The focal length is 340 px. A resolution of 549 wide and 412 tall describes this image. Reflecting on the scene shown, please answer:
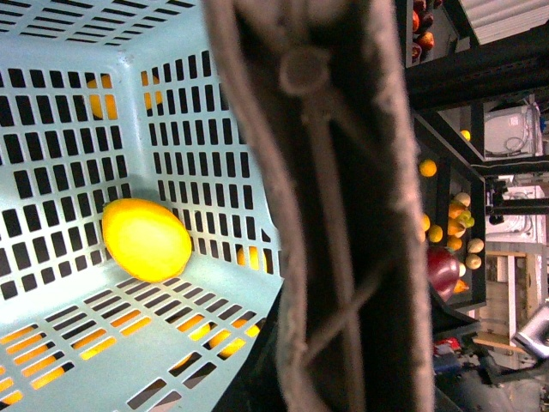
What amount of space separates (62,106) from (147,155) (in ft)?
0.264

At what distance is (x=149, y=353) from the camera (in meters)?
0.242

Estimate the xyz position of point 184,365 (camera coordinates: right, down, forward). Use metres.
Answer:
(-0.063, 0.110, 0.242)

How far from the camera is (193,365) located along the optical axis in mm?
230

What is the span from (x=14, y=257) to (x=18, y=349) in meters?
0.069

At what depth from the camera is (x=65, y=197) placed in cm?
28.7

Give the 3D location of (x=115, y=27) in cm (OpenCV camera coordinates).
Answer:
(-11.4, -13.2, 24.3)

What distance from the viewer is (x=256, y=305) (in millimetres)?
286

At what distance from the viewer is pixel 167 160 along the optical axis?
320mm

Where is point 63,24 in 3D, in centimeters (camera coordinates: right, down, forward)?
(-14.0, -12.4, 22.6)

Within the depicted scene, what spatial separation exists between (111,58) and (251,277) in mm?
229

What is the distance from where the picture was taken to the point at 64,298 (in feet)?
0.963

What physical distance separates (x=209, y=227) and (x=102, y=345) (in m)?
0.127

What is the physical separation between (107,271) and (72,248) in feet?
0.130

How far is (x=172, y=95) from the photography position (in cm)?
29.4

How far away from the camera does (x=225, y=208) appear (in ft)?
0.985

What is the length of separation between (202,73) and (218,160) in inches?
2.73

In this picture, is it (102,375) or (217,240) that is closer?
(102,375)

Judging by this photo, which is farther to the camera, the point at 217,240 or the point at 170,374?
the point at 217,240

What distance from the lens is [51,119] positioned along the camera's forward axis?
0.270m
